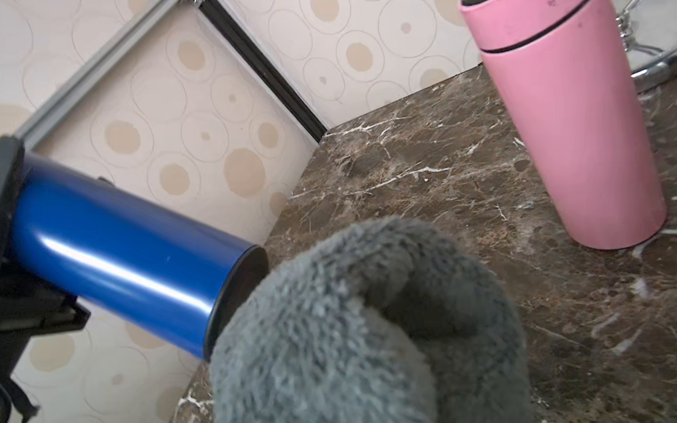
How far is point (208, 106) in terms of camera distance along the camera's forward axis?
0.713 metres

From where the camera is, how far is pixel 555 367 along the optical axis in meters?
0.265

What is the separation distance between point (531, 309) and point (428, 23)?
476 mm

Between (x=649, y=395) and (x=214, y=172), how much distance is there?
69.0cm

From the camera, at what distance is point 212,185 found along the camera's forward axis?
70.1 cm

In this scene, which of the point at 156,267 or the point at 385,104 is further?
the point at 385,104

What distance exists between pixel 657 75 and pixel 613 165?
195 mm

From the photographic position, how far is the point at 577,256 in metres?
0.304

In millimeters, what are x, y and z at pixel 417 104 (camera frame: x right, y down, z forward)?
(138, -178, 632)

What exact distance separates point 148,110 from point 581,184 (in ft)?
2.206

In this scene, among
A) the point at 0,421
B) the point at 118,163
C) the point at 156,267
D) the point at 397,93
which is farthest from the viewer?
the point at 397,93

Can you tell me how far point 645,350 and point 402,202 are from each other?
0.295 meters

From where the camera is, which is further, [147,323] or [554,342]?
[554,342]

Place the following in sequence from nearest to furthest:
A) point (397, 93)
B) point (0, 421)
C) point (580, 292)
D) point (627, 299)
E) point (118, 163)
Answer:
1. point (0, 421)
2. point (627, 299)
3. point (580, 292)
4. point (118, 163)
5. point (397, 93)

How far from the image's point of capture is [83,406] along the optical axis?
0.515 m

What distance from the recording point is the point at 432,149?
52.4 centimetres

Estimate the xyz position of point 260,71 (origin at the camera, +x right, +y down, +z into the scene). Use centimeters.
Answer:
(-18.3, -30.0, 78.5)

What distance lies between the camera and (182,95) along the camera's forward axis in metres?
0.677

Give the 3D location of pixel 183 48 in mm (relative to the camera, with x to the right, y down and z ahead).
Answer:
(-322, -312, 685)

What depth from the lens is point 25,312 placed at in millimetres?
183

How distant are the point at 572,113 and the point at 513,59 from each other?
4.9 centimetres

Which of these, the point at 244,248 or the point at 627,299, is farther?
the point at 627,299

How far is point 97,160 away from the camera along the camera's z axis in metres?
0.563
